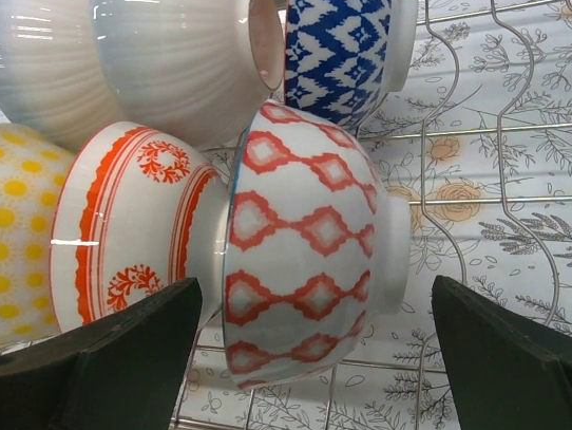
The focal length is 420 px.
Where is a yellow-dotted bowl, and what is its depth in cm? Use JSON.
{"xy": [24, 170], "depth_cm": 18.5}
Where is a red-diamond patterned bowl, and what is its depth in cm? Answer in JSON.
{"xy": [317, 253], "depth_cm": 12.4}
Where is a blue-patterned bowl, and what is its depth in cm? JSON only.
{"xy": [338, 15], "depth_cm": 16.8}
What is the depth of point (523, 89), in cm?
26.7
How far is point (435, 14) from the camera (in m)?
0.316
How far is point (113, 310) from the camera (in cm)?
15.4
